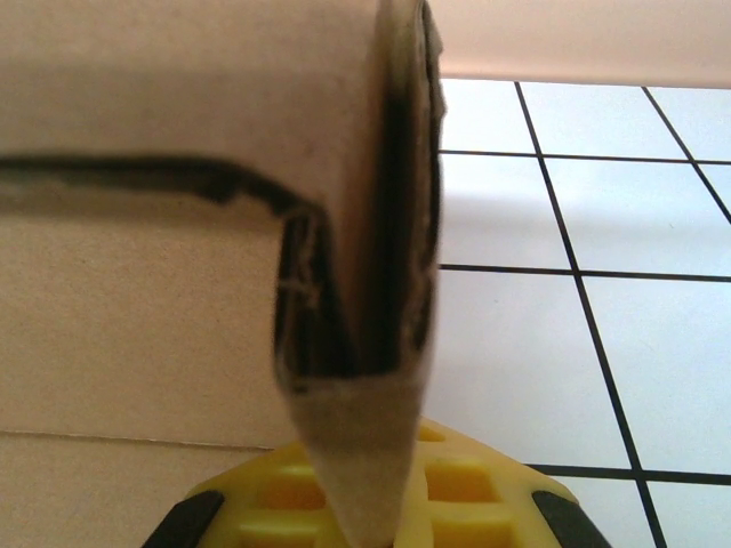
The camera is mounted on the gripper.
> Would the point at (507,138) be farther from the viewpoint than the point at (42,482)? Yes or no?
yes
> distance the point at (516,138) and the point at (42,482)
[centimetres]
about 31.2 cm
> Which is at less depth: the point at (516,138) or the point at (86,488)?
the point at (86,488)
